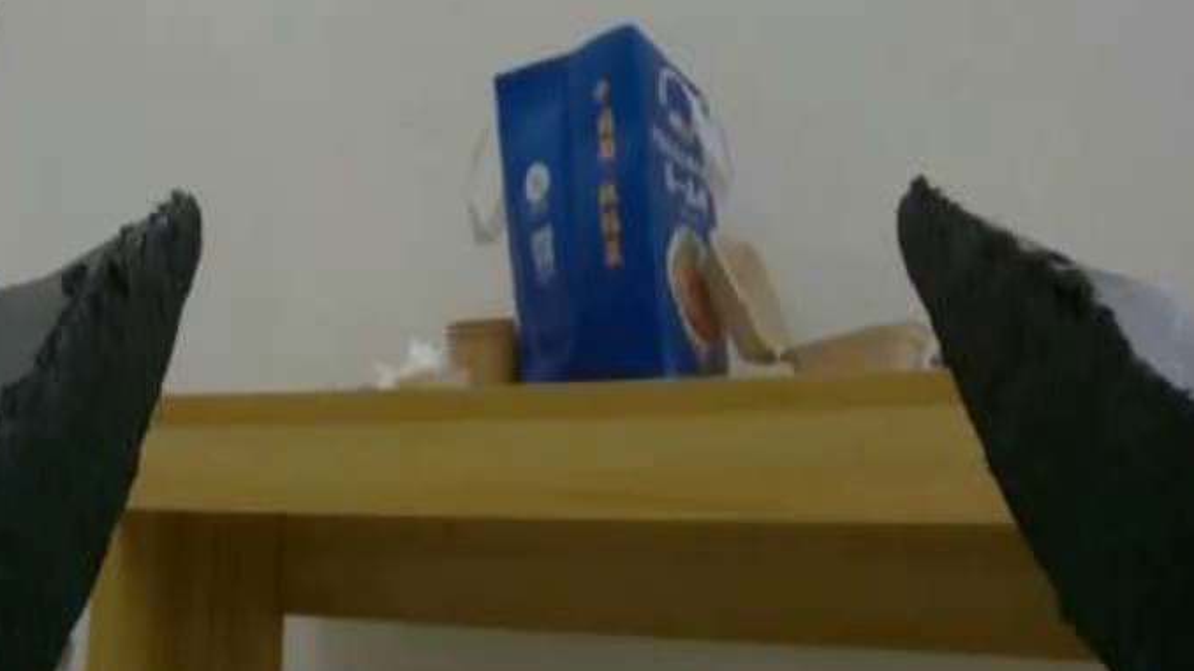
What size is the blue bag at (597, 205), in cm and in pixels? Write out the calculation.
True size ≈ 25.6 cm
Edges: (506, 213), (712, 196)
Size in pixels = √((712 - 506)² + (213 - 196)²) = 207 px
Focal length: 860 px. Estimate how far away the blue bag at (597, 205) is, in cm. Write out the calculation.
Depth = focal length × true size / size in pixels = 860 × 25.6 / 207 = 106.4 cm
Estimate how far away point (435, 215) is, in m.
1.47
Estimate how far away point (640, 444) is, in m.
0.88
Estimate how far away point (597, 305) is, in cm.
94.8
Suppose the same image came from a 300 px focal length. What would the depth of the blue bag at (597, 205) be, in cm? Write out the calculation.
Depth = focal length × true size / size in pixels = 300 × 25.6 / 207 = 37.1 cm
